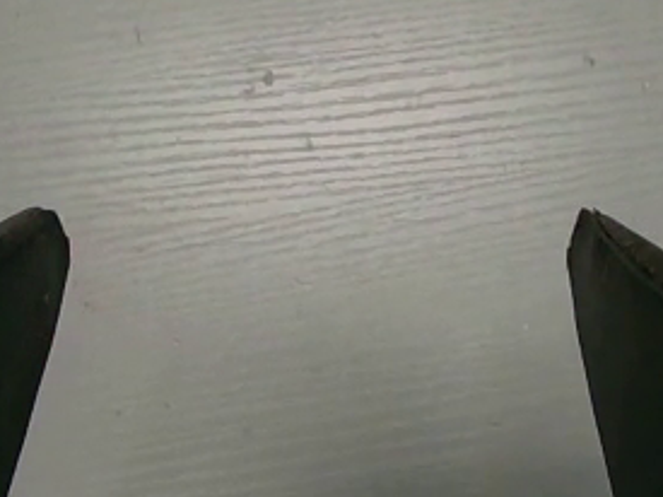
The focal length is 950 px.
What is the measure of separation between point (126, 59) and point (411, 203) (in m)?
0.093

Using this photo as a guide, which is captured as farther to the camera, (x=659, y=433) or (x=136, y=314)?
(x=136, y=314)

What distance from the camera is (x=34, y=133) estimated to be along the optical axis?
0.901ft

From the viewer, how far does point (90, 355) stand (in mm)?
269

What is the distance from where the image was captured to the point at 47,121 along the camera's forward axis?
0.274 meters

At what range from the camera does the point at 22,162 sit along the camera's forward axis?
0.275 metres

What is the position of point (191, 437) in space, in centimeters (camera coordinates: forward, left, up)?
(26.5, 3.8, -5.1)

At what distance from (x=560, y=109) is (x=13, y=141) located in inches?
6.18

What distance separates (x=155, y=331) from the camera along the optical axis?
267mm

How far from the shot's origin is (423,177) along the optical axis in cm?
26.0

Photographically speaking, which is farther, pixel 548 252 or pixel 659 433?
pixel 548 252

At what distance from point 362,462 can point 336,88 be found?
102mm

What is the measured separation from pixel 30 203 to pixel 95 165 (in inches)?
0.86

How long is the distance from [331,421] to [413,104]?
8.9cm

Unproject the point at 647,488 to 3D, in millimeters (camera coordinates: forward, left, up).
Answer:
(116, -38, -28)

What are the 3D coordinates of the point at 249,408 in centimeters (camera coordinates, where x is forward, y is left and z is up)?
(26.3, 2.2, -4.3)

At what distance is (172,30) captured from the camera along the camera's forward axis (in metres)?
0.271

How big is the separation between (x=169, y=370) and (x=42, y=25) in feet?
0.353

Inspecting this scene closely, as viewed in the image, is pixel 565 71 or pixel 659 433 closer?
pixel 659 433

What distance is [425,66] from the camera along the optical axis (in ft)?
0.856

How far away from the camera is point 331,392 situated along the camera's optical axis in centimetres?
26.1
